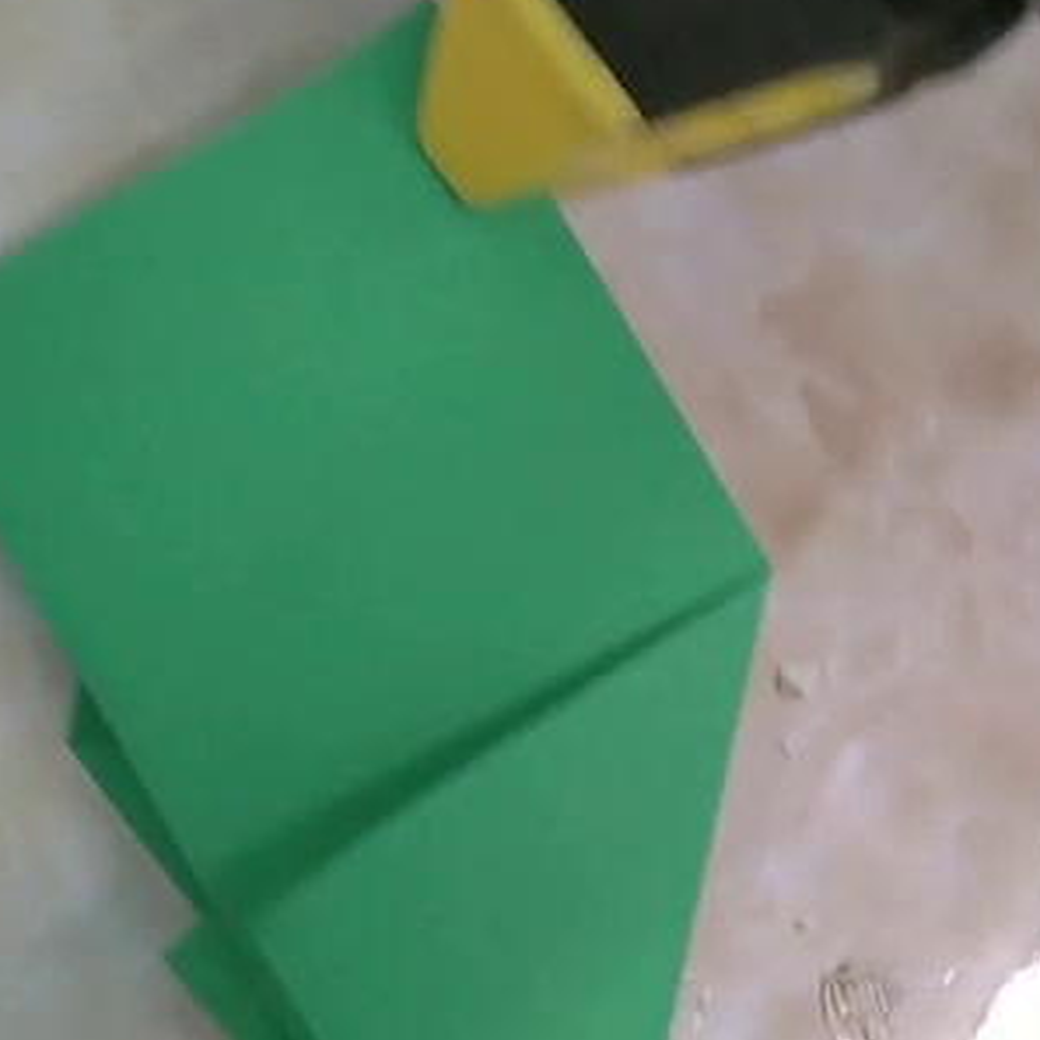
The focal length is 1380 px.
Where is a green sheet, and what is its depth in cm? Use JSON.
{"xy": [386, 558], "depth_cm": 19.4}
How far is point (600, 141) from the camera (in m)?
0.175
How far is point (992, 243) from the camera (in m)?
0.295
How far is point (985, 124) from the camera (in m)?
0.306
